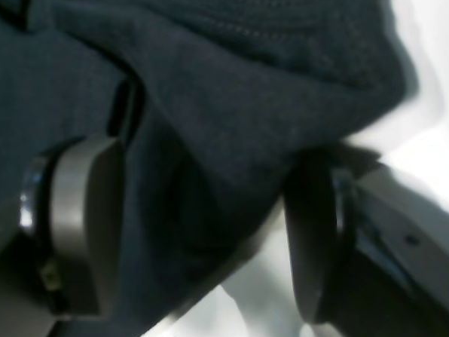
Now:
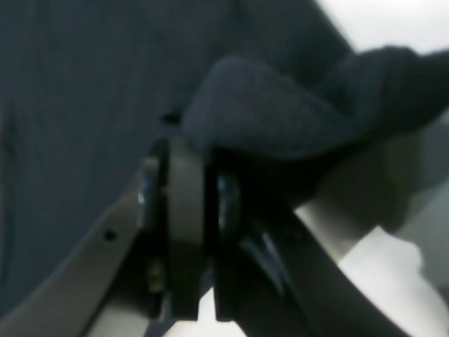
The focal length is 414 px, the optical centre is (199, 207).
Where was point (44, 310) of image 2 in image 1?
on the gripper
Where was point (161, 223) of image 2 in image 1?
on the gripper
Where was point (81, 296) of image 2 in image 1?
on the gripper
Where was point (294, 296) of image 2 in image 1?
on the gripper
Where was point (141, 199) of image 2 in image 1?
on the gripper
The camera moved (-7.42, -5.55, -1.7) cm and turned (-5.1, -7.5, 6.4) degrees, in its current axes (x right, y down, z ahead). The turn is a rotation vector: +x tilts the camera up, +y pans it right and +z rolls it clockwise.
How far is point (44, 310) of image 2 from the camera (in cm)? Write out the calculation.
In image 1: it moves with the camera, so can't triangulate
Depth ≈ 6.5 cm
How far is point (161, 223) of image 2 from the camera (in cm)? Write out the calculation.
In image 1: it moves with the camera, so can't triangulate
Depth ≈ 9.5 cm
